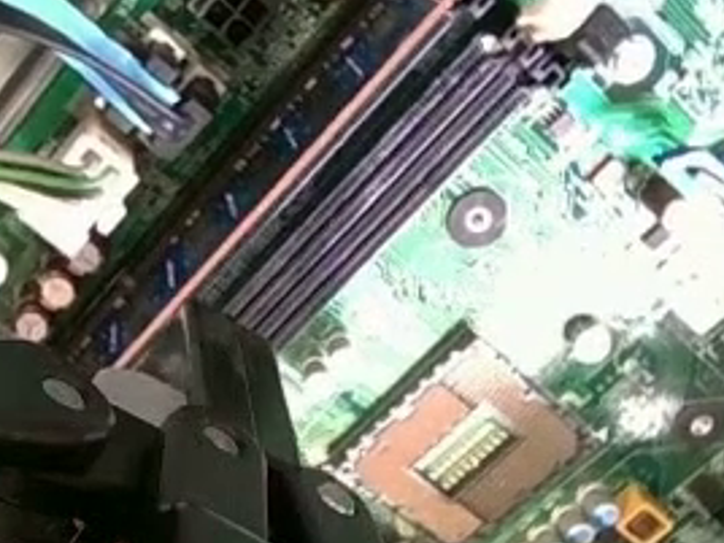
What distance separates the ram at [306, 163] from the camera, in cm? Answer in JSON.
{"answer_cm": 17.3}
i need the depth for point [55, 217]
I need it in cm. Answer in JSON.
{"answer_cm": 17.7}
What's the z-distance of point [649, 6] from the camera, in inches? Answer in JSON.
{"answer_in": 8.3}
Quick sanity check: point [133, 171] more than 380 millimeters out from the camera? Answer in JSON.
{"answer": false}
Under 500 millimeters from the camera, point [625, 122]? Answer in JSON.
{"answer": true}
